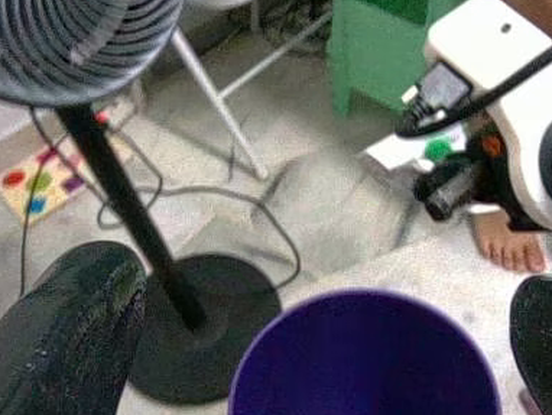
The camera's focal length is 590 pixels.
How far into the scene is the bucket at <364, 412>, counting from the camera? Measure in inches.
31.3 in.
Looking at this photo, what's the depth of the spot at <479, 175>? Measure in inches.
11.7 in.
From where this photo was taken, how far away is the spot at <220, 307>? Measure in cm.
95.6 cm.
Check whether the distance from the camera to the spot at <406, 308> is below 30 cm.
No.
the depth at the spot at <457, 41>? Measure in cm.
27.0 cm.
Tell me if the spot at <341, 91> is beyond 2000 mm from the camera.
No.
